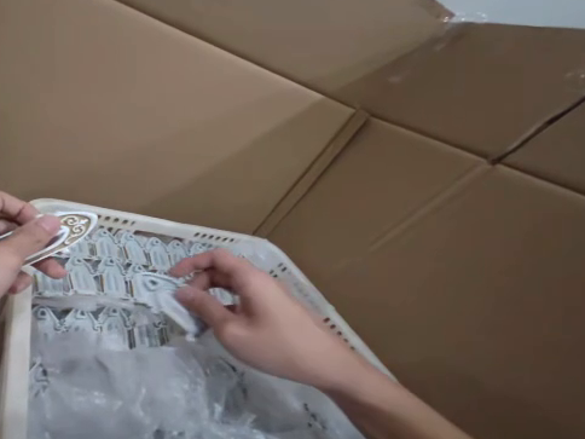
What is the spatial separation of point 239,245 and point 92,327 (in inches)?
13.14

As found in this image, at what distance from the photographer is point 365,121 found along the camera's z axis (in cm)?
69.1

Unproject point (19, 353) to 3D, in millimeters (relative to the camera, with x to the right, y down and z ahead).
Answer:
(-191, 131, 227)

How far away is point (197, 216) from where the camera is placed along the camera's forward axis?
69.9 centimetres

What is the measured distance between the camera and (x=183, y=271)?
30.3 cm

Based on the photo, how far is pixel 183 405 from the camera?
30.1 cm

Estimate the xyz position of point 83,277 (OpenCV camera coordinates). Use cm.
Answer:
(-22.7, 8.6, 38.2)

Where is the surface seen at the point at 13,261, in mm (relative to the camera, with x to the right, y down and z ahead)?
(-139, 29, 162)

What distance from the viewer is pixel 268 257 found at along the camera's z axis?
65.7 centimetres

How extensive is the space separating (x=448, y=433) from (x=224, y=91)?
53.9 cm

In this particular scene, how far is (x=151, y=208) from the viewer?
2.196 ft

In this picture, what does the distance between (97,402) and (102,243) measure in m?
0.28

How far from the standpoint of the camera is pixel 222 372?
1.185ft

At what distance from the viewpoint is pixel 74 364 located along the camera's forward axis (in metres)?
0.28

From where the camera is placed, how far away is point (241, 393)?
0.39 metres
